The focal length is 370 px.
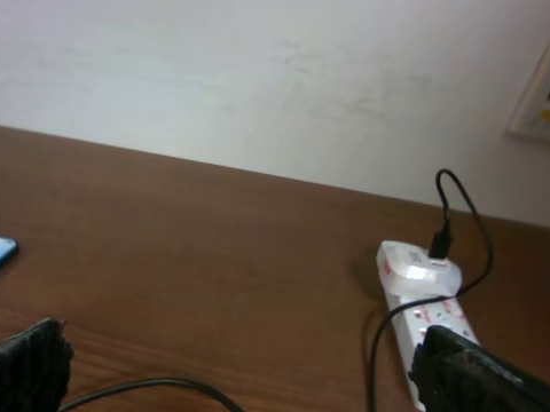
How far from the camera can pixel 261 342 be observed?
317 millimetres

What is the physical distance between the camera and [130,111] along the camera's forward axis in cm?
59.1

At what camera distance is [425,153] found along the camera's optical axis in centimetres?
60.2

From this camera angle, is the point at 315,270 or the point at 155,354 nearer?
the point at 155,354

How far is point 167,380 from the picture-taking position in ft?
0.873

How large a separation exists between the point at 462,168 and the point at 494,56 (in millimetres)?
166

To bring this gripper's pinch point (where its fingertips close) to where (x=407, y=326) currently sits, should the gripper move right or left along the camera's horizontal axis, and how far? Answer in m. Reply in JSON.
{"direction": "right", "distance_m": 0.123}

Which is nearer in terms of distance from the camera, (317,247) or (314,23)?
(317,247)

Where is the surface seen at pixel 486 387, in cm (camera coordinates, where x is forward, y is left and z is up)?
(7.2, -3.9, -3.4)

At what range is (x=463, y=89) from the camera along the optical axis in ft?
1.821

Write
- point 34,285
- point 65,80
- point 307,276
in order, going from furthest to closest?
point 65,80 → point 307,276 → point 34,285

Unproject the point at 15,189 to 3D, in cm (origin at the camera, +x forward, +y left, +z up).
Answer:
(44.8, 33.2, 2.1)

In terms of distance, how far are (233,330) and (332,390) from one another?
0.093 meters

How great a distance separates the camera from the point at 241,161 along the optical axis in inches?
24.53

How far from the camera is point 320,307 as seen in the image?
1.212 ft

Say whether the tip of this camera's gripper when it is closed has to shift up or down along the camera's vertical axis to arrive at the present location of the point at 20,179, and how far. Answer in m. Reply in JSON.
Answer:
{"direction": "up", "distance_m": 0.071}

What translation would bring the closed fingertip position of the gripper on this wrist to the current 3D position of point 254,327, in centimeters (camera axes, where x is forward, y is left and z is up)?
(23.5, 1.0, -7.4)

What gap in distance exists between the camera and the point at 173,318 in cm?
32.0

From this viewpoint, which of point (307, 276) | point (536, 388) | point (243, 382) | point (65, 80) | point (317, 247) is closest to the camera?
point (536, 388)

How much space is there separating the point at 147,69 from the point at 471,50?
18.45 inches

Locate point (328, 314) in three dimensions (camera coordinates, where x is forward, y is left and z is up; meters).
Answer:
(0.364, -0.051, -0.104)

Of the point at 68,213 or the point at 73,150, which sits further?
the point at 73,150

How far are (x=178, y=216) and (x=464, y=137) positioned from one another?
0.444 m

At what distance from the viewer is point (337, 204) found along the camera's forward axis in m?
0.579

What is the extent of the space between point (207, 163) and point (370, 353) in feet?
1.342

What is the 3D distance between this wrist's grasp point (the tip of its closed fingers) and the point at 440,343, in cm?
4.6

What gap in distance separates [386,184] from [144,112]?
41.4 cm
